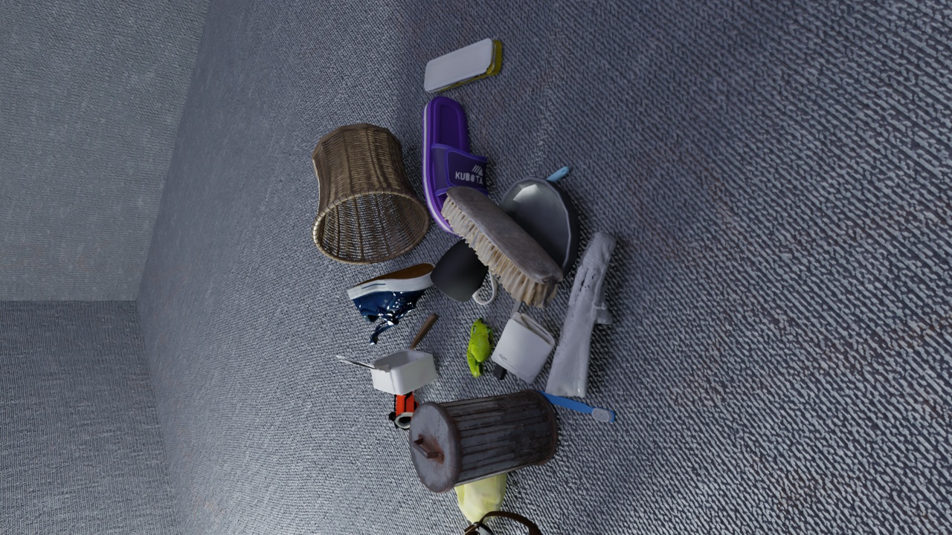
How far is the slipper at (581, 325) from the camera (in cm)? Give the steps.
Opposite edges: (608, 232), (565, 397)
Actual size across the line of sight ≈ 24.2 cm
Size in the image = sqrt((608 - 565)^2 + (397 - 232)^2) = 171 px
Focal length ≈ 680 px
Distance from the camera = focal length * actual size / size in the image = 680 * 24.2 / 171 = 96.2 cm
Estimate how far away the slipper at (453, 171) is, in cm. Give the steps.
Opposite edges: (448, 97), (452, 234)
Actual size across the line of sight ≈ 24.1 cm
Size in the image = sqrt((452 - 448)^2 + (234 - 97)^2) = 137 px
Distance from the camera = focal length * actual size / size in the image = 680 * 24.1 / 137 = 119.6 cm
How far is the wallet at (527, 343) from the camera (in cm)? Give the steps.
Opposite edges: (539, 324), (509, 372)
Actual size across the line of sight ≈ 9.0 cm
Size in the image = sqrt((539 - 509)^2 + (372 - 324)^2) = 57 px
Distance from the camera = focal length * actual size / size in the image = 680 * 9.0 / 57 = 107.4 cm
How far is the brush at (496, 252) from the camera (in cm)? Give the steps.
Opposite edges: (450, 188), (551, 298)
Actual size across the line of sight ≈ 22.9 cm
Size in the image = sqrt((551 - 450)^2 + (298 - 188)^2) = 149 px
Distance from the camera = focal length * actual size / size in the image = 680 * 22.9 / 149 = 104.5 cm
